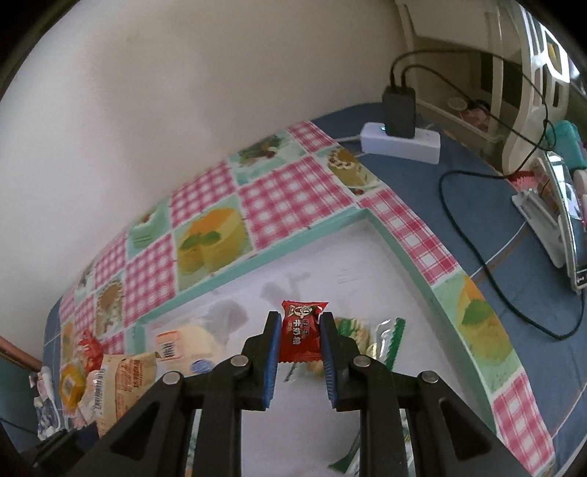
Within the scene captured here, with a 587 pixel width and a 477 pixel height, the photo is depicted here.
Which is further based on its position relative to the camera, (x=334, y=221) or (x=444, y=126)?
(x=444, y=126)

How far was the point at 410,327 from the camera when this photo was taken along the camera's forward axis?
0.522ft

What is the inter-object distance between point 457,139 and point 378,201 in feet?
0.700

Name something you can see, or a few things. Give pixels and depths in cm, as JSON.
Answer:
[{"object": "small red candy packet", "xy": [302, 332], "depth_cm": 11.8}, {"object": "white power strip", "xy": [399, 143], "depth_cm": 25.0}, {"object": "black charger", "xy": [399, 109], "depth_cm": 21.1}]

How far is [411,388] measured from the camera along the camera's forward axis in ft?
0.213

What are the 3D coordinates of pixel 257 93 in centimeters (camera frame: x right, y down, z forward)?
(-7.0, -29.1, 31.5)

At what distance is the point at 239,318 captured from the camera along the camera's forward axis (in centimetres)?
20.9

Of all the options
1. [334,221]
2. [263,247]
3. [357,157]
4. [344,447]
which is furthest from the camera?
[357,157]

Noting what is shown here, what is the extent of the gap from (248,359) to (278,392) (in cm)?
11.0

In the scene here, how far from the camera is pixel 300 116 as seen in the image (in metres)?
0.370

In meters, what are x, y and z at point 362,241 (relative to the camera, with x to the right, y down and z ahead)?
(0.063, -0.017, 0.212)

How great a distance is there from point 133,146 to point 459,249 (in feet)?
1.672

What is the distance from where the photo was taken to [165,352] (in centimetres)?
15.8

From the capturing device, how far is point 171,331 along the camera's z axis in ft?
0.546

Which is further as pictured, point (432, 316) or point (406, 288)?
point (406, 288)

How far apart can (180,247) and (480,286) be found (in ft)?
1.191

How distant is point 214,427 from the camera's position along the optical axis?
1.82 inches

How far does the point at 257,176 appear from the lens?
31.8cm
